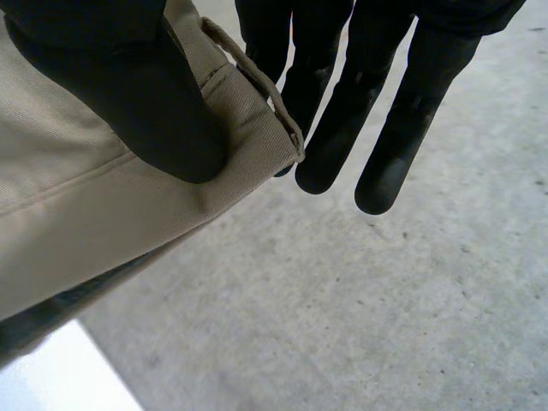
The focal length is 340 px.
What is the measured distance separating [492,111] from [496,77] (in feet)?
0.225

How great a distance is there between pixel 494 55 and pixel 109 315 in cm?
92.1

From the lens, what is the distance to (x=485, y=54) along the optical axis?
2.100 ft

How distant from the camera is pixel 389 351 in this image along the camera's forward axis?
593mm

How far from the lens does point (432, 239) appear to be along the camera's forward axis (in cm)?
60.7

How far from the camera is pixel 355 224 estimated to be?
0.640m

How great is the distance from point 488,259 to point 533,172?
0.173m

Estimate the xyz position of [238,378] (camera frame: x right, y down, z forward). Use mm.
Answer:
(-62, 332, 635)

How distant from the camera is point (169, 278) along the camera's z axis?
27.03 inches

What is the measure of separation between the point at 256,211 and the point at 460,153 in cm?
39.9

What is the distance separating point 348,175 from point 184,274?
0.381m

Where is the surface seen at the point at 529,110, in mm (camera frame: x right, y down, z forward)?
(471, -169, 608)

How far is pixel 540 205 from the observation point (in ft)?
1.893

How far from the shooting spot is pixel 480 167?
60.8 cm

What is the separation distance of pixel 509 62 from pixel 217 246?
0.660 m

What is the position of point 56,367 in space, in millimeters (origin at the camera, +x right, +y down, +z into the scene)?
(-365, 281, 569)

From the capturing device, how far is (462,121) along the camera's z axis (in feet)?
2.060

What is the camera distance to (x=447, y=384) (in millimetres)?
566
